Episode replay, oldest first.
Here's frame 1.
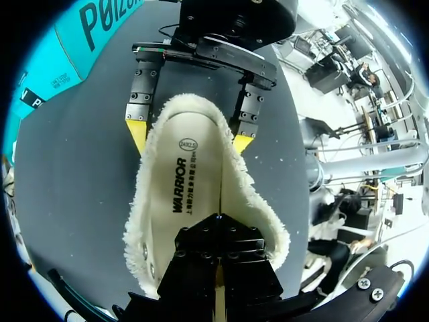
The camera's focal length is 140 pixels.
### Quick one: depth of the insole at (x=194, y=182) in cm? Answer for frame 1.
I'd say 12.6 centimetres.

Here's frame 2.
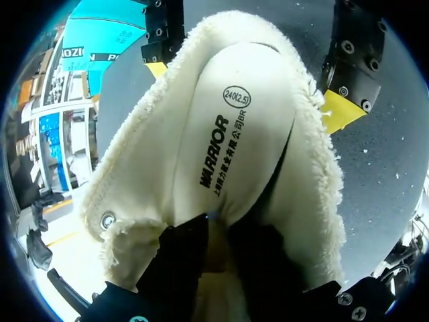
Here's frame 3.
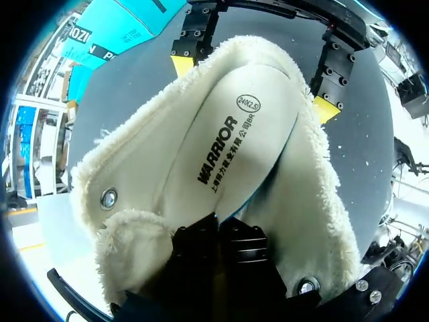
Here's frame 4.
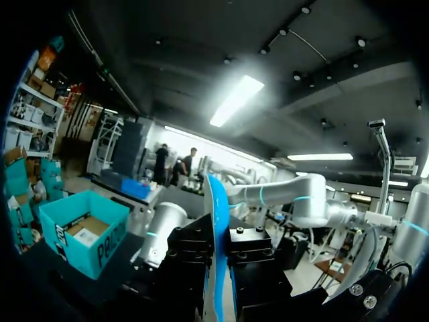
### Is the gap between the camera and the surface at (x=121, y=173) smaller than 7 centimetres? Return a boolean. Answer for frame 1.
false

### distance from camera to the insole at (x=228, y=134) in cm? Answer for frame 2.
7.5 centimetres from the camera.

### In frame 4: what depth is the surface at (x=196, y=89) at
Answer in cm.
The camera is 288.2 centimetres from the surface at (x=196, y=89).

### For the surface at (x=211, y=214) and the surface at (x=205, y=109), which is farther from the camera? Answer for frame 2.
I think the surface at (x=211, y=214).

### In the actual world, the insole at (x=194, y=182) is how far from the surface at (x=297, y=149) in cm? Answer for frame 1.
Best guess: 18.5 centimetres.

